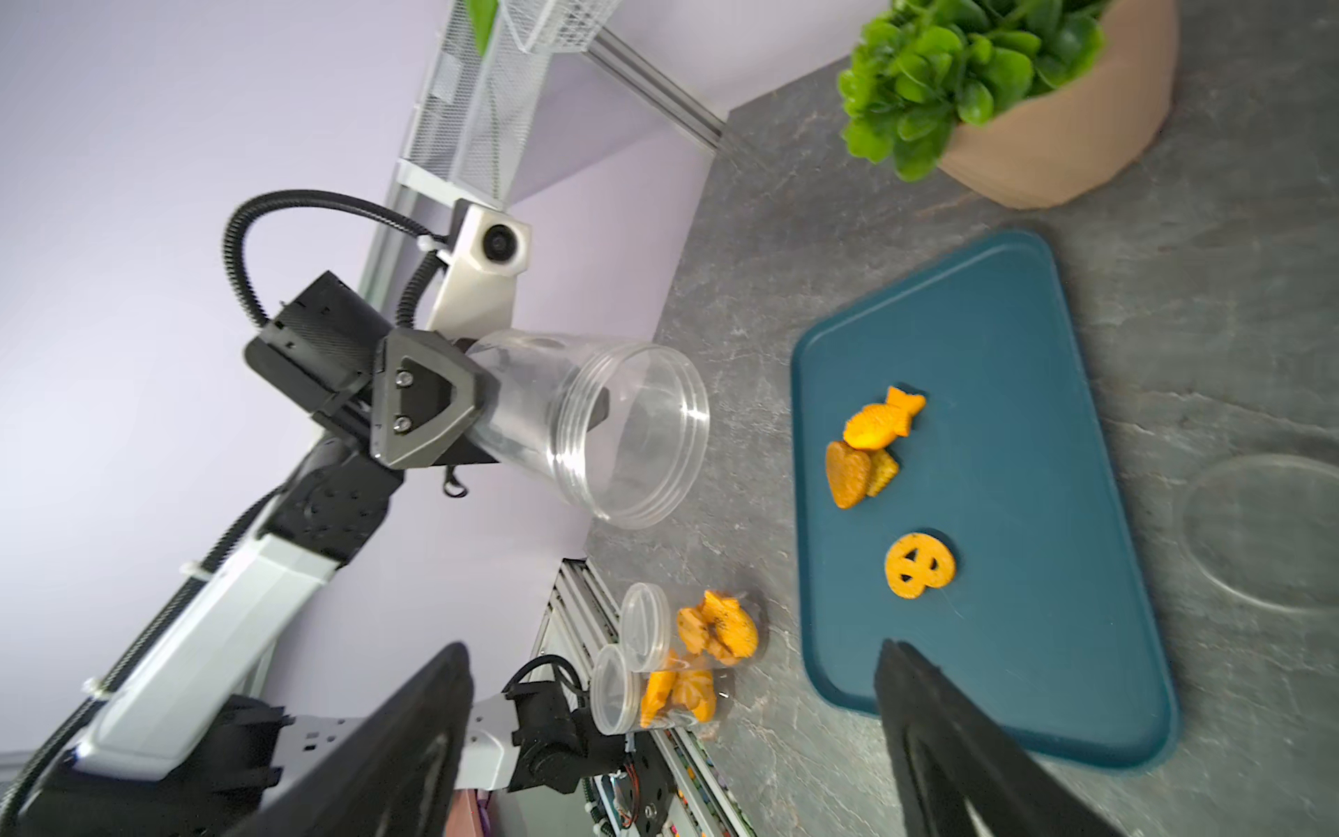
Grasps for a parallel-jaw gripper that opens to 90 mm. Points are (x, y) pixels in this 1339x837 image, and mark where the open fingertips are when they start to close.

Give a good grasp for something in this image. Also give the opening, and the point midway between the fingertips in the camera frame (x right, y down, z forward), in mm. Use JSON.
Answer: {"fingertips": [[840, 433], [904, 483]], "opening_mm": 70, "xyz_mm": [160, 38, 381]}

